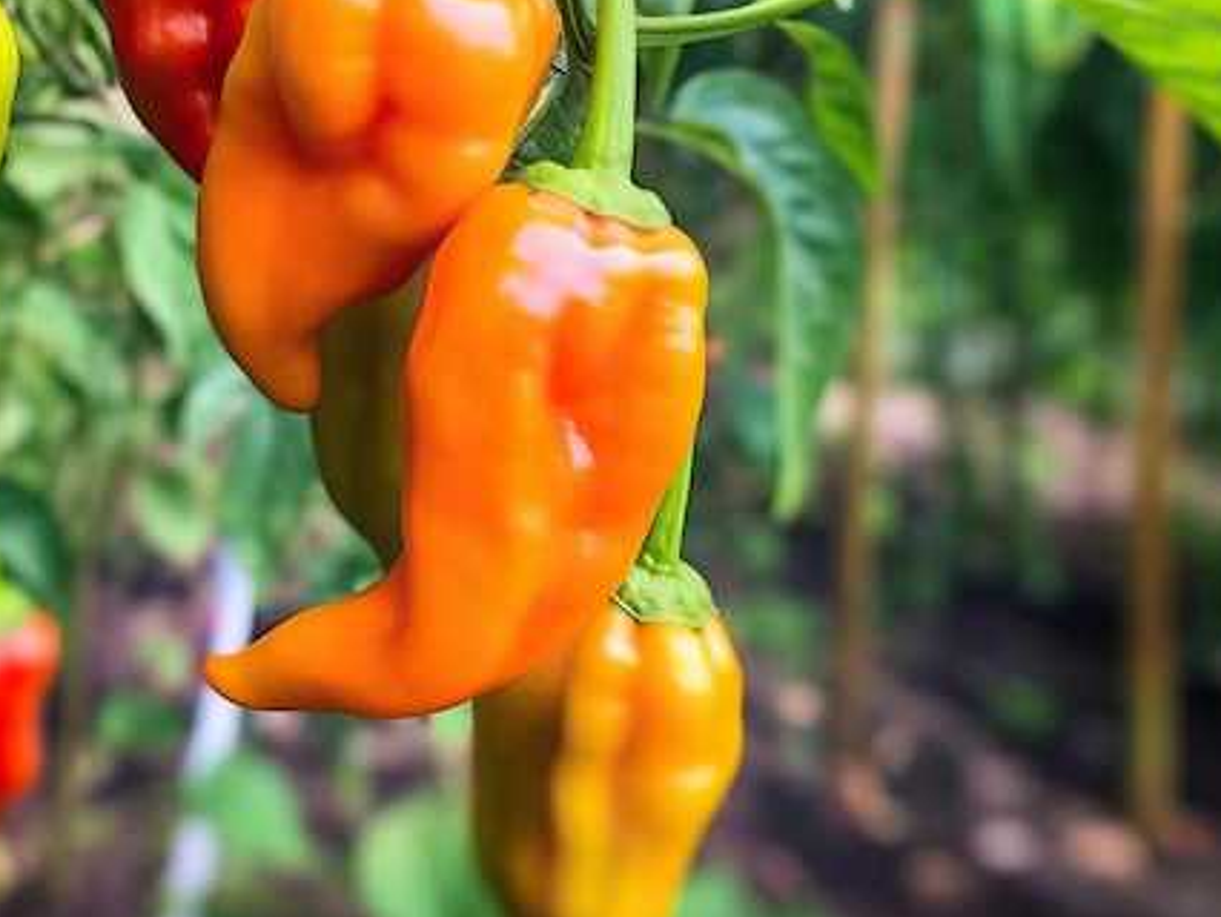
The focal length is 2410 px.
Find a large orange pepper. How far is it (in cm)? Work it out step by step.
Location: (508, 457)
Edges: (365, 714), (640, 222)
Size in the image = √((640 − 365)² + (714 − 222)²) = 564 px
Actual size ≈ 7.0 cm
Distance = focal length × actual size ÷ size in the image = 2410 × 7.0 ÷ 564 = 29.9 cm
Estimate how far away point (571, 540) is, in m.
0.30
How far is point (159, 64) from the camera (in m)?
0.34
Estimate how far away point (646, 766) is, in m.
0.35
